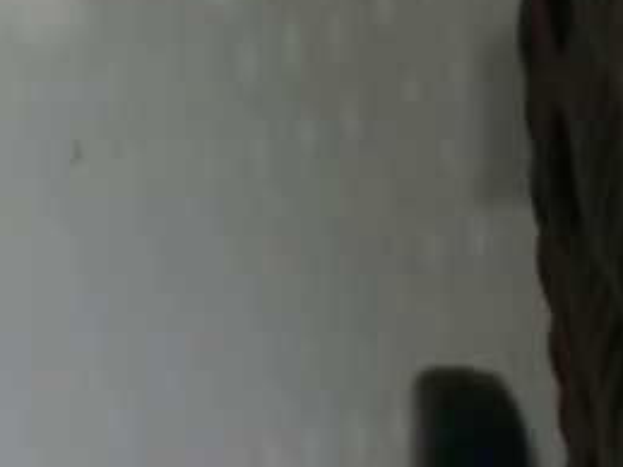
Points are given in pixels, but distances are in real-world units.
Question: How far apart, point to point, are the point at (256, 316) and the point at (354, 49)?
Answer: The Euclidean distance from the point at (256, 316) to the point at (354, 49) measures 3.9 cm.

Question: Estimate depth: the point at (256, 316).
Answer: In camera coordinates, the point at (256, 316) has a depth of 20.0 cm.

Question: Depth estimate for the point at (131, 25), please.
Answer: The scene depth at the point at (131, 25) is 18.6 cm.

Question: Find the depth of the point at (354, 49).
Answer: The camera sees the point at (354, 49) at a depth of 19.1 cm.

